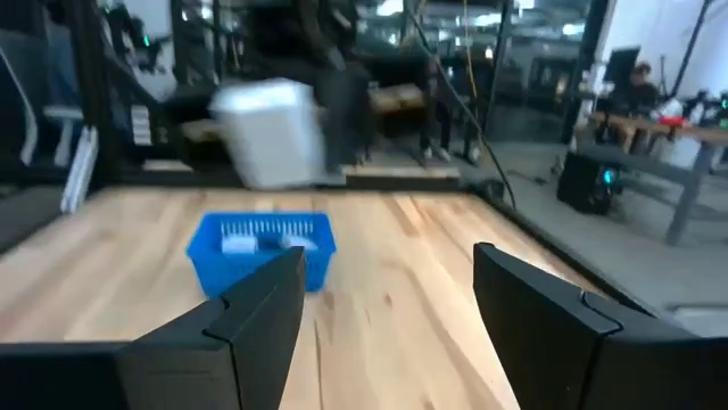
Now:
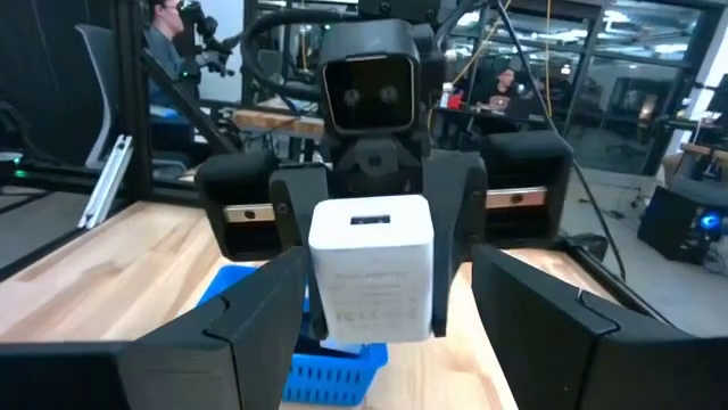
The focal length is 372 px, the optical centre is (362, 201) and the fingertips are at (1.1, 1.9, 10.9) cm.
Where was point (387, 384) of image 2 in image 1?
[340, 277]
